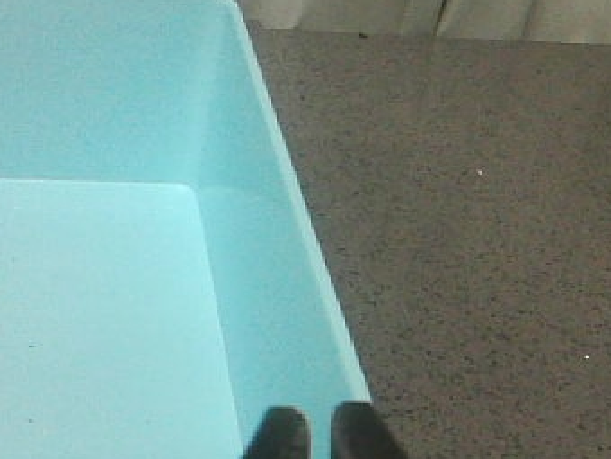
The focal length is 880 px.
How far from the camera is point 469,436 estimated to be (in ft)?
1.182

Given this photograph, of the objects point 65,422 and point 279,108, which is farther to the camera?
point 279,108

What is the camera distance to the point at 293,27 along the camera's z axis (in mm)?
665

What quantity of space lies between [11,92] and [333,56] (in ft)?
0.934

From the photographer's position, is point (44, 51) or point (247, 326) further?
point (44, 51)

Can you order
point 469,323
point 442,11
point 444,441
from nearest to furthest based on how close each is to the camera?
point 444,441
point 469,323
point 442,11

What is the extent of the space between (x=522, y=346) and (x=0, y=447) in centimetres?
23.1

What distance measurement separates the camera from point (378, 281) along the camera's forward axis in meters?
0.435

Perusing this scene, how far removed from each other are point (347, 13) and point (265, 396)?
1.389ft

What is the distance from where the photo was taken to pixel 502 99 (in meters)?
0.627

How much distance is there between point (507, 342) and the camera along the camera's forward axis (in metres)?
0.411

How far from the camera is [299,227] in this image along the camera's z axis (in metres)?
0.269

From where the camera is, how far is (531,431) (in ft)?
1.205

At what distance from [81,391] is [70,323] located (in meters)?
0.038

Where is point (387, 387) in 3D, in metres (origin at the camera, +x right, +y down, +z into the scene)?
(0.035, 0.068, 0.375)

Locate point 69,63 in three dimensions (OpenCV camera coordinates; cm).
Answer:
(-10.7, -7.5, 40.7)

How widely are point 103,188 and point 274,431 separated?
14.08 inches

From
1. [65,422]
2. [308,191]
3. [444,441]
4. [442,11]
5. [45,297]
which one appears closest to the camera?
[65,422]

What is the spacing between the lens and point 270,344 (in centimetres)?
29.6

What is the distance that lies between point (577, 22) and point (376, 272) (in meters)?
0.392

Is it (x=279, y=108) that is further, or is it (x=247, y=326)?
(x=279, y=108)

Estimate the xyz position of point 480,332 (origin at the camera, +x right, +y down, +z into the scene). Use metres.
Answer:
(0.083, 0.048, 0.416)

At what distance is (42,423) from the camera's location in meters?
0.326
